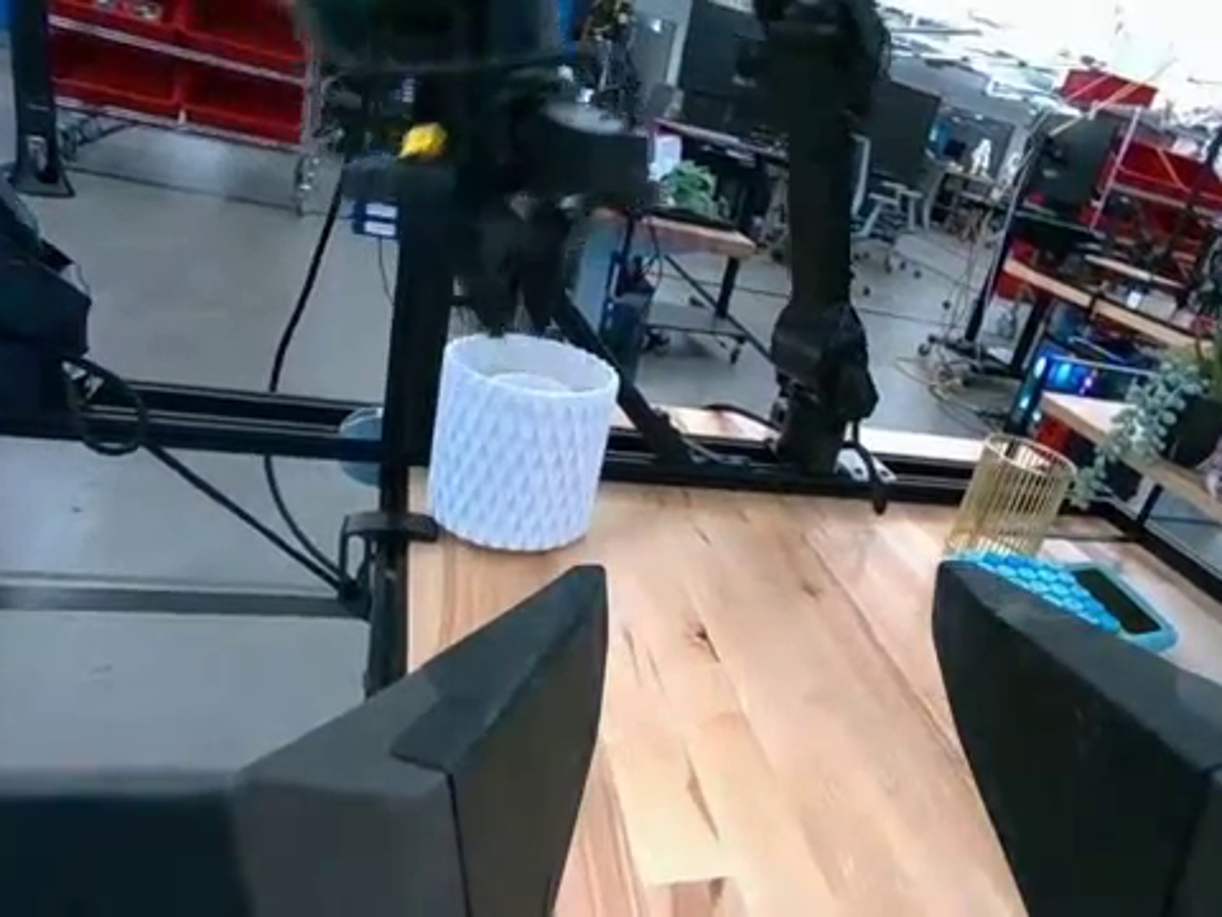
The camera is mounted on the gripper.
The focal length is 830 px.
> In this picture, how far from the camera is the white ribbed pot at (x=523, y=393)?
About 0.515 m from the camera.
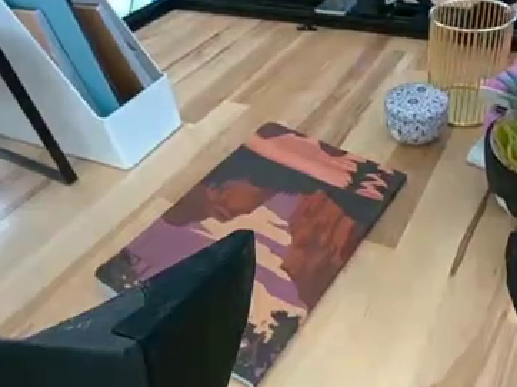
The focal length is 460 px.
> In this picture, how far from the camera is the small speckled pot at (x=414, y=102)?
About 0.455 m from the camera.
